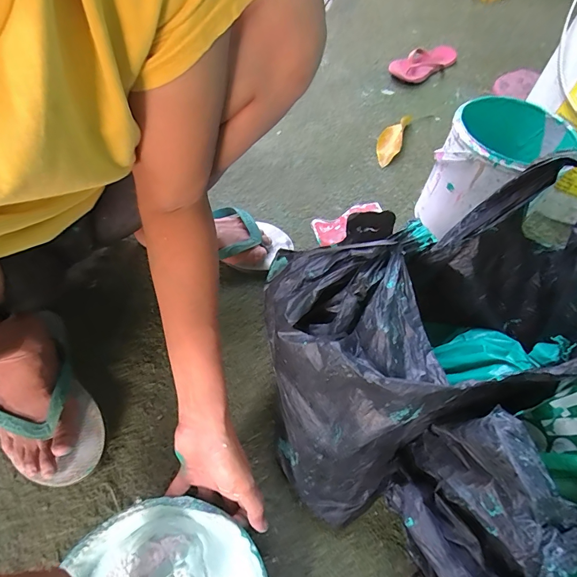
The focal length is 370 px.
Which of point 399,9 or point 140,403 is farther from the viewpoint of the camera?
point 399,9

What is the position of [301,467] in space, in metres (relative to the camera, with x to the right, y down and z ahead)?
(0.013, 0.179, 0.375)

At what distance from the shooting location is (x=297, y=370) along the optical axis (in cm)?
31.6

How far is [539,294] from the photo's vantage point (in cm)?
40.7

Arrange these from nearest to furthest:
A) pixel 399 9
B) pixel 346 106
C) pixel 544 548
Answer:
pixel 544 548 → pixel 346 106 → pixel 399 9

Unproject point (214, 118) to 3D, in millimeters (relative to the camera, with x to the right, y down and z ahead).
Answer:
(-61, -142, 312)

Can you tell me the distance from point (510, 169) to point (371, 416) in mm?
410

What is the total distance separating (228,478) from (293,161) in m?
0.63

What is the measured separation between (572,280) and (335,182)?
492 millimetres

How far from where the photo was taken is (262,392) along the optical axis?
1.636ft

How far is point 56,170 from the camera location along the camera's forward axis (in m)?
0.21

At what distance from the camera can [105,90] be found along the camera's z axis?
8.62 inches

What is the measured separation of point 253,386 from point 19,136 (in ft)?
1.28

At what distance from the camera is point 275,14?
0.28 metres

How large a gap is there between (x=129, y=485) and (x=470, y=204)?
61.1 centimetres

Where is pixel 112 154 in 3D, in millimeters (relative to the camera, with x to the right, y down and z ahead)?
(-127, -97, 270)

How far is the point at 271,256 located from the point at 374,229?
10.72 inches

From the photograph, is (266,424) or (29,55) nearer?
(29,55)

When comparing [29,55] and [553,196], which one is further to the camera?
[553,196]

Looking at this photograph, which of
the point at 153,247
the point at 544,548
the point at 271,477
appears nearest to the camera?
the point at 544,548

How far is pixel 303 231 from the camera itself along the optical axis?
0.67 m

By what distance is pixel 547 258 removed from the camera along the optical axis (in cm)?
38.9

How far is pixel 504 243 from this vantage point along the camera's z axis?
0.39m
